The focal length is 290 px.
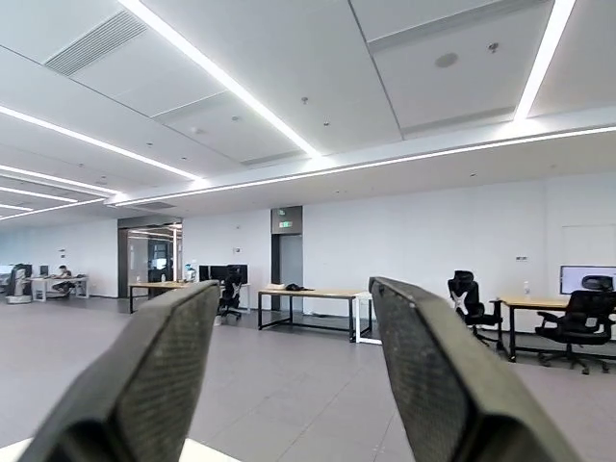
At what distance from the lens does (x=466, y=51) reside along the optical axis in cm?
205.4

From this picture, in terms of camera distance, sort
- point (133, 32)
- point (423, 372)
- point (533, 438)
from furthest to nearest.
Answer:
point (133, 32), point (423, 372), point (533, 438)

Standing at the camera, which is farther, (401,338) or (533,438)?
(401,338)

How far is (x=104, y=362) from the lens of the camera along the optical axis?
0.194 ft

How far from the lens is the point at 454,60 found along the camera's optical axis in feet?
7.00

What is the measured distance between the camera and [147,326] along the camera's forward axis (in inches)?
2.65

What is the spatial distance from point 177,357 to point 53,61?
2.95 m

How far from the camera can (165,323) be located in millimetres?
68

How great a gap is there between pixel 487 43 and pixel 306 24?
1.25 m

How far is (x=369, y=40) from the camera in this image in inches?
76.73

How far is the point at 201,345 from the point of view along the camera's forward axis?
8.3 cm

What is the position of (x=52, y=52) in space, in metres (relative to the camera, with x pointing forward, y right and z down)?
(1.938, -1.696, -1.387)

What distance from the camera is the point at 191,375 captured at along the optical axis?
0.251ft

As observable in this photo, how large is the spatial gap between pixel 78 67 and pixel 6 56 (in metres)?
0.44

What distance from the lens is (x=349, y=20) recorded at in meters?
1.80

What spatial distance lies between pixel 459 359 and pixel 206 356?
0.220 ft

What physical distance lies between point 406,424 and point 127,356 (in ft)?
0.23

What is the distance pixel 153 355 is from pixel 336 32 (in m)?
2.35

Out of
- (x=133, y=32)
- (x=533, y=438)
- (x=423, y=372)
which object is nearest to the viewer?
(x=533, y=438)

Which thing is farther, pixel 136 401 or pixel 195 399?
pixel 195 399

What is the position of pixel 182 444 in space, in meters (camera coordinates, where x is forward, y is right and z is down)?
(0.072, -0.030, 0.046)

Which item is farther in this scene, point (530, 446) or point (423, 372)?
point (423, 372)

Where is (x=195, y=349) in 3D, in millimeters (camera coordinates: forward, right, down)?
(79, -29, 25)
